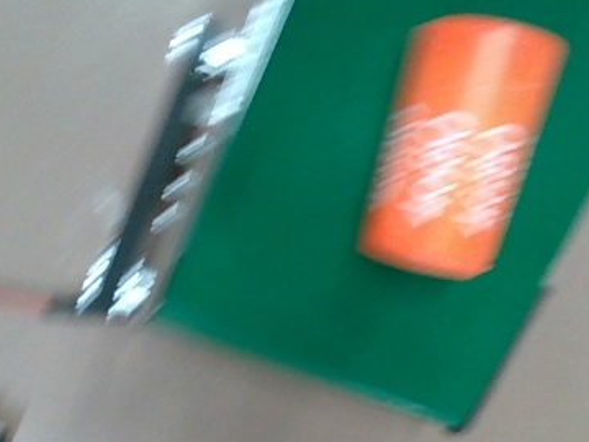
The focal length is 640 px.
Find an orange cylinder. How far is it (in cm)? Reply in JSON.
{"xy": [475, 95], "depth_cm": 22.8}
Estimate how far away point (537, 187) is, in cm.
25.8
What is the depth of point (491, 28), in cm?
22.3
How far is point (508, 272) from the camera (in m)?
0.269
